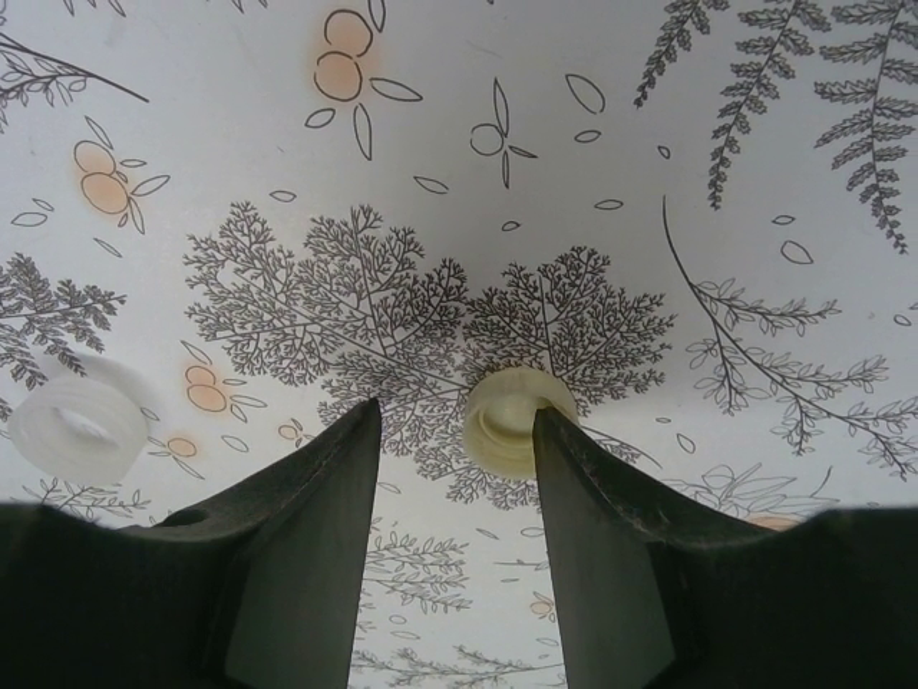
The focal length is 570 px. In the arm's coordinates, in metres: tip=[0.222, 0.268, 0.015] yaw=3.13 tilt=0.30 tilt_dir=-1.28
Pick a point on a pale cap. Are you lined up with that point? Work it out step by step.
Pale cap: pixel (514, 421)
Where the gripper would land: (457, 401)
Error right in the image ≈ 0.015 m
Error up in the image ≈ -0.004 m
Image right, in the arm's axes = (cos(yaw), sin(yaw)) = (cos(3.13), sin(3.13)) = (-1.000, 0.012)
Image up, in the arm's axes = (-sin(yaw), cos(yaw)) = (-0.012, -1.000)
Move = error right * image right + error up * image up = 0.015 * (-1.000, 0.012) + (-0.004) * (-0.012, -1.000) = (-0.015, 0.004) m
New position = tip + move = (0.222, 0.268) + (-0.015, 0.004) = (0.207, 0.272) m
Distance to move = sqrt((-0.015)^2 + 0.004^2) = 0.016 m
Lined up (within 0.02 m)? 0.016 < 0.02, so yes
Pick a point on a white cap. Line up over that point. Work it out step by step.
White cap: pixel (79, 427)
Where the gripper would land: (457, 401)
Error right in the image ≈ -0.105 m
Error up in the image ≈ -0.008 m
Image right, in the arm's axes = (cos(yaw), sin(yaw)) = (cos(3.13), sin(3.13)) = (-1.000, 0.012)
Image up, in the arm's axes = (-sin(yaw), cos(yaw)) = (-0.012, -1.000)
Move = error right * image right + error up * image up = -0.105 * (-1.000, 0.012) + (-0.008) * (-0.012, -1.000) = (0.105, 0.007) m
New position = tip + move = (0.222, 0.268) + (0.105, 0.007) = (0.327, 0.275) m
Distance to move = sqrt(0.105^2 + 0.007^2) = 0.105 m
Lined up to begin with (within 0.02 m)? 0.105 >= 0.02, so no
